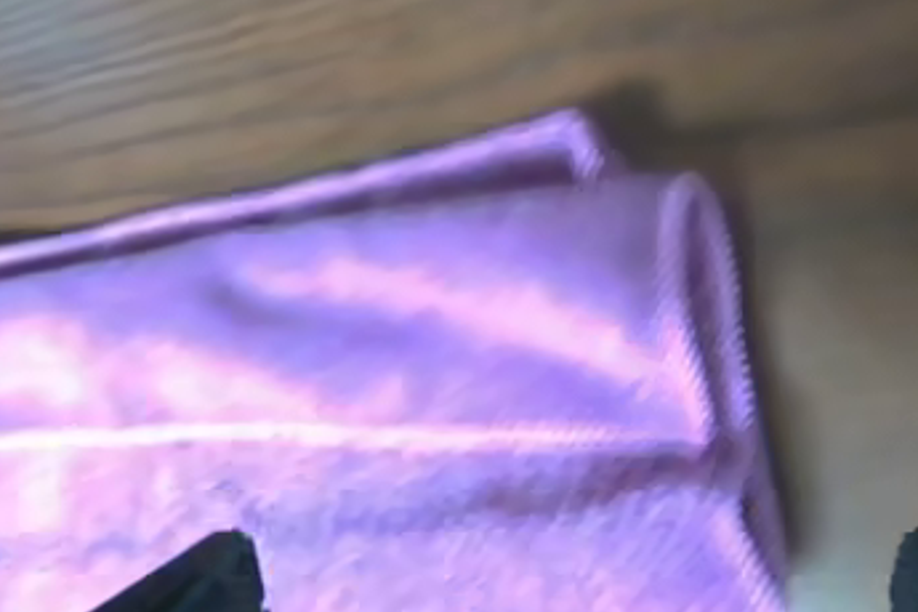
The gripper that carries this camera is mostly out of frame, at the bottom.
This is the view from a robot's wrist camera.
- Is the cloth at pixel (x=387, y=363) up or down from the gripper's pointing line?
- Down
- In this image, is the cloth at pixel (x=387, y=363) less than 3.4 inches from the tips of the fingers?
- No
